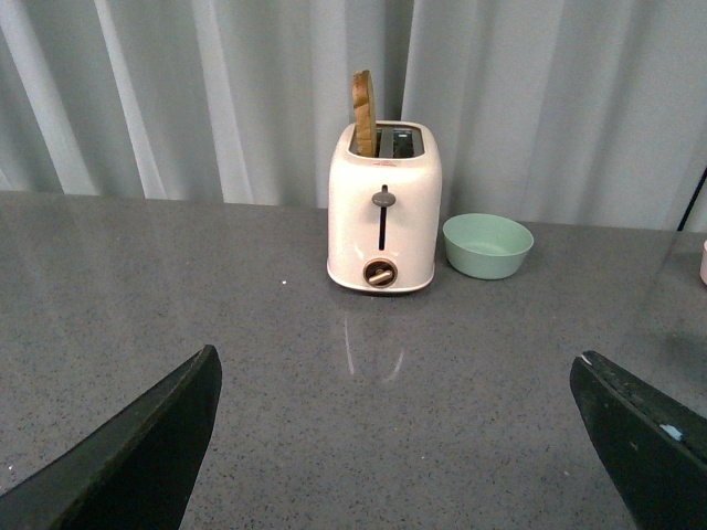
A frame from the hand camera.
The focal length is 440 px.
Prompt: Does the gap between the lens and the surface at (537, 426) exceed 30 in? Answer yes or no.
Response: No.

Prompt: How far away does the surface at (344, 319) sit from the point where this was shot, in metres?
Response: Approximately 0.509 m.

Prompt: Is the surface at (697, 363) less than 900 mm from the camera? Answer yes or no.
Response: Yes.

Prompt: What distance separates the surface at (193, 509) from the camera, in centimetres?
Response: Somewhere near 31.5 cm.

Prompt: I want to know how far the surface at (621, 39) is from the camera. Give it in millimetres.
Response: Its depth is about 590 mm.

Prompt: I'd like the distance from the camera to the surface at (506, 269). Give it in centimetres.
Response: Its depth is about 56.6 cm.

